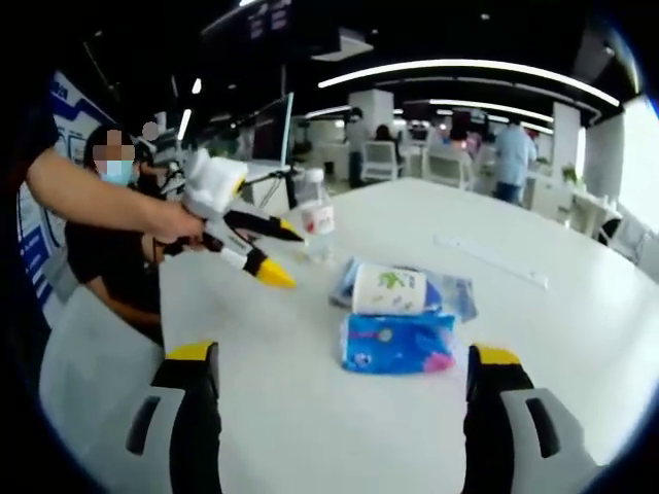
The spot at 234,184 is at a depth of twenty-two centimetres.
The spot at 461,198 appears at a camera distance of seventy-eight centimetres.
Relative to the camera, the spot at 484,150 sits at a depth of two hundred forty-three centimetres.
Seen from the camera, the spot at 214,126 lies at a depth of three hundred sixty centimetres.
